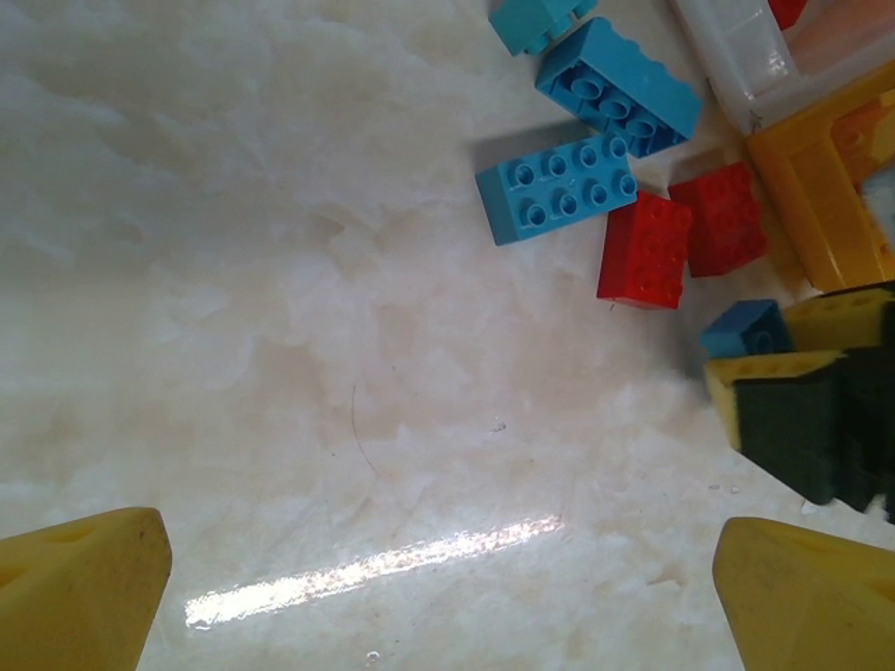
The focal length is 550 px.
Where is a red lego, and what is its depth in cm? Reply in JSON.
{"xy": [645, 255], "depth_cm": 24.3}
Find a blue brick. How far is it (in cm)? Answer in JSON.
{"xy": [597, 73], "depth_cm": 21.6}
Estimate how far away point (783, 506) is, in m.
0.31
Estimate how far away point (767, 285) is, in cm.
30.2
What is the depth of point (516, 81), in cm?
23.6
